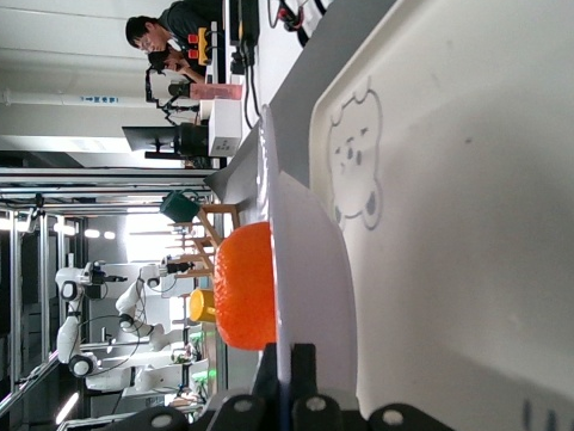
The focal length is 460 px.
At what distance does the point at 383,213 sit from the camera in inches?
10.80

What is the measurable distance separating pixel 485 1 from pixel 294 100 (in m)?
0.355

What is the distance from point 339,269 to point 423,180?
72mm

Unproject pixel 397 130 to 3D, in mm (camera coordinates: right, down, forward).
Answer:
(62, -47, 255)

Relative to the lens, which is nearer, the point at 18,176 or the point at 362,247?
the point at 362,247

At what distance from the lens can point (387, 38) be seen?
26.2 centimetres

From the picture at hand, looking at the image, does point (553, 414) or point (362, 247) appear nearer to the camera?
point (553, 414)

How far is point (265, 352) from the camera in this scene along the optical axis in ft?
0.502

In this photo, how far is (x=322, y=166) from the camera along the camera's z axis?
1.300 feet

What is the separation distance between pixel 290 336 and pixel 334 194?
0.703 feet

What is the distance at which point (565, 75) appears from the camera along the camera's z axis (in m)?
0.140

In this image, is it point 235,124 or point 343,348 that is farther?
point 235,124

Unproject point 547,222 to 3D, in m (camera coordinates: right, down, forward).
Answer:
(0.086, 0.002, 0.148)

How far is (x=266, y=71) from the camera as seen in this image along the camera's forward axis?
757 mm

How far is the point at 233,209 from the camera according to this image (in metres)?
1.103

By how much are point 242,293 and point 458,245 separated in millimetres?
97

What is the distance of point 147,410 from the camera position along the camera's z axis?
4.58 inches
